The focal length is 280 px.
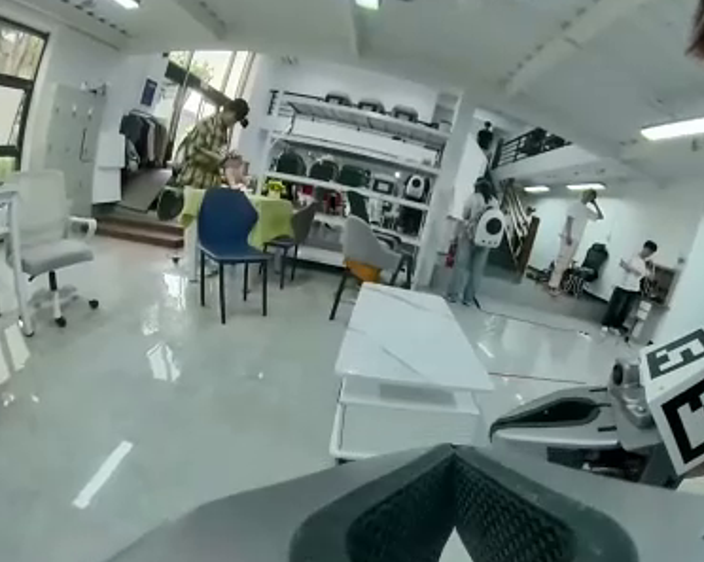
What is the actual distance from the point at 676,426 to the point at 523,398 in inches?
66.40

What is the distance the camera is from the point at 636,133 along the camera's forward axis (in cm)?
235.0

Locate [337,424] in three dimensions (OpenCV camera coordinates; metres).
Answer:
(-0.073, 0.518, 0.994)

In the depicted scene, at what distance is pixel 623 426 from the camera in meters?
0.124

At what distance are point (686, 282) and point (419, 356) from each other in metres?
4.811

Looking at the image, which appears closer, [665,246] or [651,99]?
[651,99]

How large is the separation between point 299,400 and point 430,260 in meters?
2.701

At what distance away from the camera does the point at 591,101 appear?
235.2cm

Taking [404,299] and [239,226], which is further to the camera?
[239,226]

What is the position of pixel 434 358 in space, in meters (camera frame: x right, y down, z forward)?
(0.276, 0.270, 0.939)

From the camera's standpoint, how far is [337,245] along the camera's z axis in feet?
13.620

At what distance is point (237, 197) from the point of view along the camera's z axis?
2.143 metres

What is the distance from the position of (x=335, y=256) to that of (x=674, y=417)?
3.638 m

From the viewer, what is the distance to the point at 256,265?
329.0 centimetres

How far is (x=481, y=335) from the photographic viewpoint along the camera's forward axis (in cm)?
233.6

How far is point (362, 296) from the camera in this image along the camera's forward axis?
150.1cm

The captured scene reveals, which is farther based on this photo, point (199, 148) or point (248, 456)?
point (199, 148)

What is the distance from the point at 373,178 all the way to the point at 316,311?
1.728 m

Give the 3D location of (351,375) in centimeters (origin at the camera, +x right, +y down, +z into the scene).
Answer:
(-1.1, 26.6, 80.0)

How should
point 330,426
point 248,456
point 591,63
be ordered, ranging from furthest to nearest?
point 591,63
point 330,426
point 248,456

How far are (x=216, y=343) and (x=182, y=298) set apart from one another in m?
0.772

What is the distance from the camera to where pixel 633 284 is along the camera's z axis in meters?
2.968

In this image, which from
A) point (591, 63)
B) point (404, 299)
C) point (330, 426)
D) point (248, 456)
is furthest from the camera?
point (591, 63)
